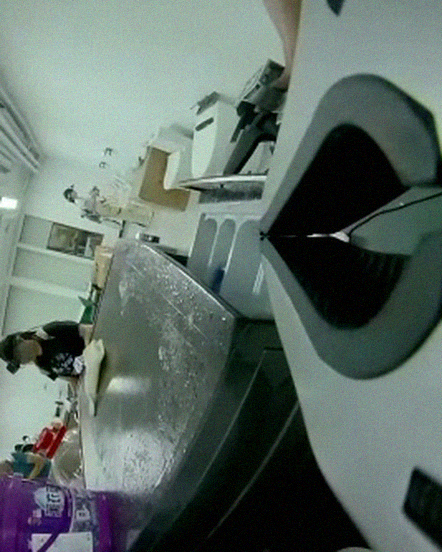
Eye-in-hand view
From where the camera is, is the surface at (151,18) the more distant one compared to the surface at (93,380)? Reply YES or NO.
YES

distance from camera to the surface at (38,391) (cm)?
About 388.7 centimeters from the camera.

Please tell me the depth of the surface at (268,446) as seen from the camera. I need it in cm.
About 25.1 centimeters from the camera.

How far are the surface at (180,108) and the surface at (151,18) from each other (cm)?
About 100.7 centimeters apart.

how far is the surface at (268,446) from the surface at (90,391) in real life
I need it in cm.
Around 41.9 centimeters, point to point.

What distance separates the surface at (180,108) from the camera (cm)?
Looks like 197.9 centimeters.

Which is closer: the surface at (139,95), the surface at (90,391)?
The surface at (90,391) sits closer.

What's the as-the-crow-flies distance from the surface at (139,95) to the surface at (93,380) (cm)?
Around 231.2 centimeters.

